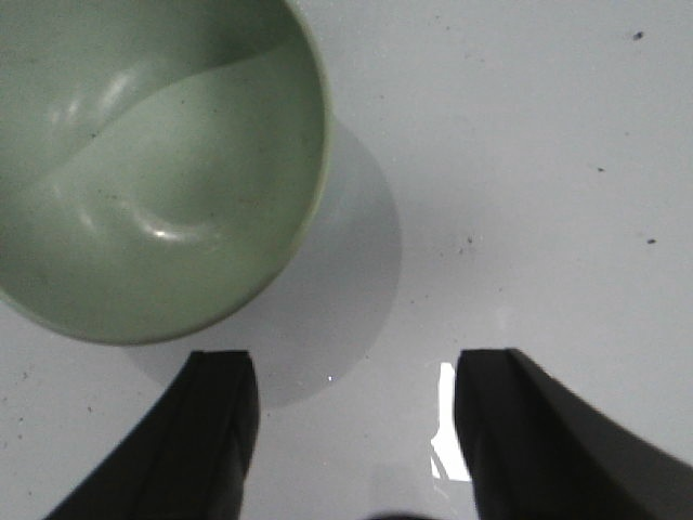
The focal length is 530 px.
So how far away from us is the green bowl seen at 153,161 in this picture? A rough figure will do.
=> 0.23 m
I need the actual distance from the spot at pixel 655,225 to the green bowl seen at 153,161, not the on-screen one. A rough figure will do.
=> 0.21 m
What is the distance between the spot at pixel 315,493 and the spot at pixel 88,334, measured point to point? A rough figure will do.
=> 0.12 m
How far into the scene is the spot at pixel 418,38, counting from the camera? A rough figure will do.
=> 0.22 m
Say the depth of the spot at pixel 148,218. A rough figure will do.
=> 0.23 m
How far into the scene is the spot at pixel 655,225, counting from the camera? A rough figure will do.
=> 0.22 m
